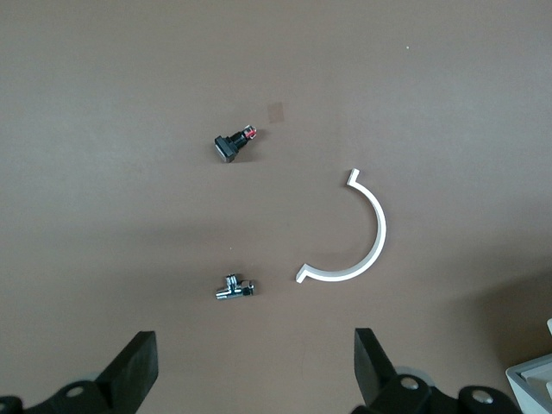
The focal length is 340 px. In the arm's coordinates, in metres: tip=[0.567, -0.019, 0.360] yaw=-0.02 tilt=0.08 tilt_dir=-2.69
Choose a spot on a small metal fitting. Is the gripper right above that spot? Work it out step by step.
Small metal fitting: pixel (244, 288)
Spot straight below the gripper: (289, 220)
Gap right in the image ≈ -0.073 m
Gap up in the image ≈ -0.105 m
Image right, in the arm's axes = (cos(yaw), sin(yaw)) = (cos(-0.02), sin(-0.02)) = (1.000, -0.020)
Image up, in the arm's axes = (-sin(yaw), cos(yaw)) = (0.020, 1.000)
Move = gap right · image right + gap up · image up = -0.073 · (1.000, -0.020) + (-0.105) · (0.020, 1.000) = (-0.075, -0.104) m
New position = tip + move = (0.567, -0.019) + (-0.075, -0.104) = (0.492, -0.123) m
Length of the move = √((-0.075)² + (-0.104)²) = 0.128 m
Lined up (within 0.02 m)? 0.128 ≥ 0.02, so no
